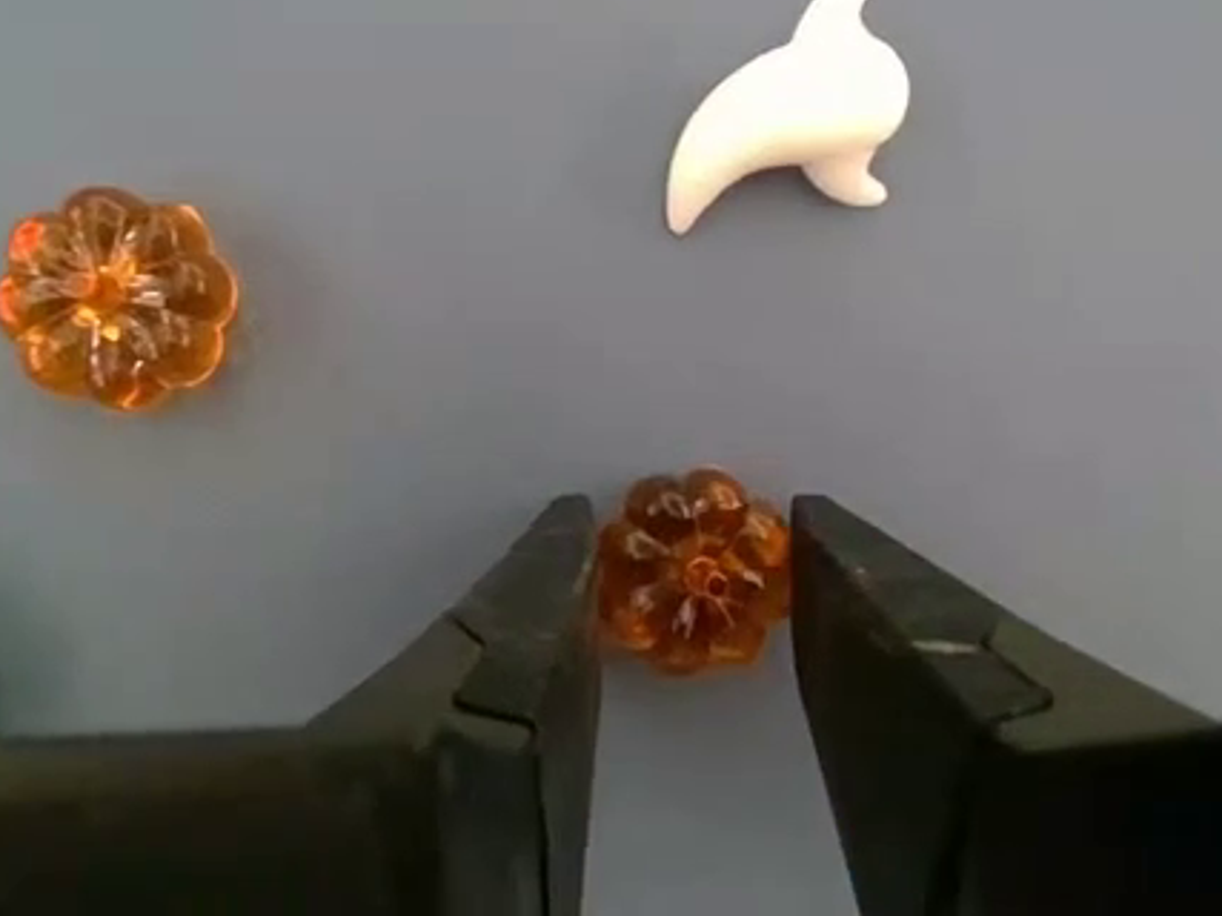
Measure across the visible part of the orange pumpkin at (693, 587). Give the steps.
True size ≈ 2.2 cm
Endpoints: (693, 470), (693, 674)
Apparent size = 674 − 470 = 204 px
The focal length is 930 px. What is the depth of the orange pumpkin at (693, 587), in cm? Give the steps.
Distance from the camera = focal length × true size / apparent size = 930 × 2.2 / 204 = 10.0 cm
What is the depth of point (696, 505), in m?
0.101
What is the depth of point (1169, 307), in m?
0.121
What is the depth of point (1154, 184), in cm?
12.1
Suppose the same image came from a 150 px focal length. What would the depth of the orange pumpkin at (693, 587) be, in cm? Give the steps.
Distance from the camera = focal length × true size / apparent size = 150 × 2.2 / 204 = 1.6 cm
